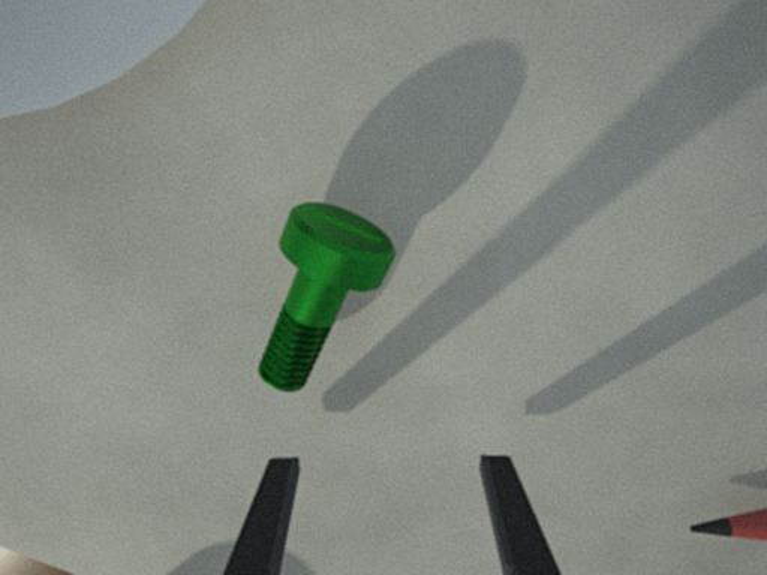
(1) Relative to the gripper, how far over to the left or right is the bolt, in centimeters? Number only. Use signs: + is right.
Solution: -1.6
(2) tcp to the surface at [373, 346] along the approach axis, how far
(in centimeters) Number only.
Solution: 0.8
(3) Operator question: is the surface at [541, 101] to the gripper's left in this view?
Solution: no
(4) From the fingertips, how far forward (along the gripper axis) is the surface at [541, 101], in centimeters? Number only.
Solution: 0.5
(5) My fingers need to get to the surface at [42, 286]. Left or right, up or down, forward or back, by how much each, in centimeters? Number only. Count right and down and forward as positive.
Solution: -8.2, -4.5, 0.8
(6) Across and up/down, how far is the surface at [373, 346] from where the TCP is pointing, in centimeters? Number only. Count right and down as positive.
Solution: -0.4, -3.0
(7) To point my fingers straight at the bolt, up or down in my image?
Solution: up
